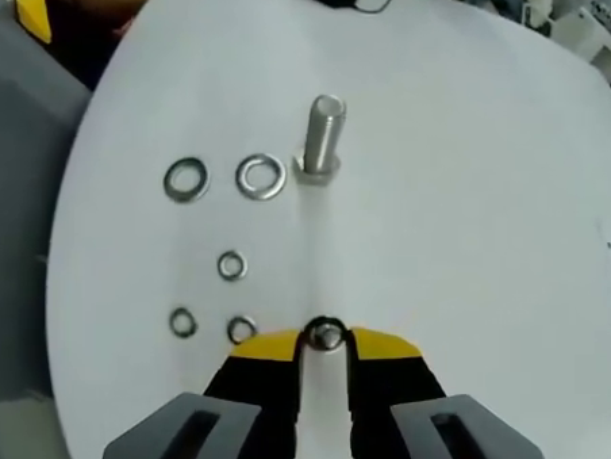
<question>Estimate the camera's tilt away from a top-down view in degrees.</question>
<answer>19</answer>
